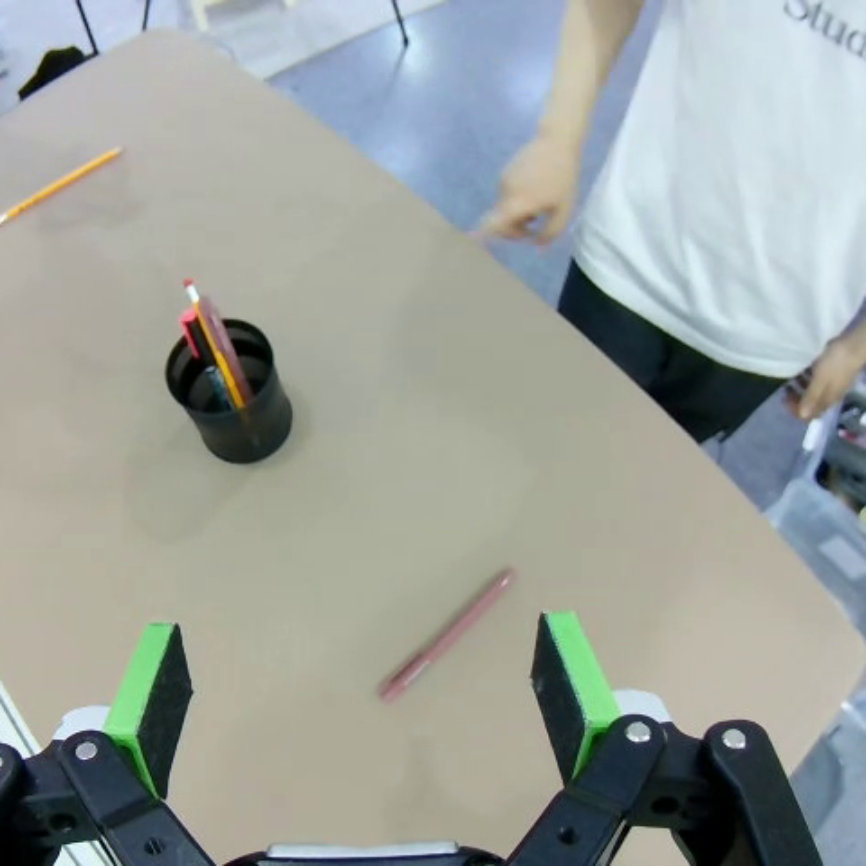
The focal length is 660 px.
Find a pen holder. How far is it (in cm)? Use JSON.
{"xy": [248, 433], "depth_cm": 50.2}
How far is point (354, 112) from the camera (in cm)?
201.0
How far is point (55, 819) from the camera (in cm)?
9.1
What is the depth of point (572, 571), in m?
0.50
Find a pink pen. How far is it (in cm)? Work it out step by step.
Location: (504, 578)
Opposite edges: (381, 699), (514, 572)
Size in the image = sqrt((514 - 381)^2 + (699 - 572)^2) = 184 px
Real size ≈ 14.1 cm
Distance = focal length * real size / size in the image = 660 * 14.1 / 184 = 50.6 cm
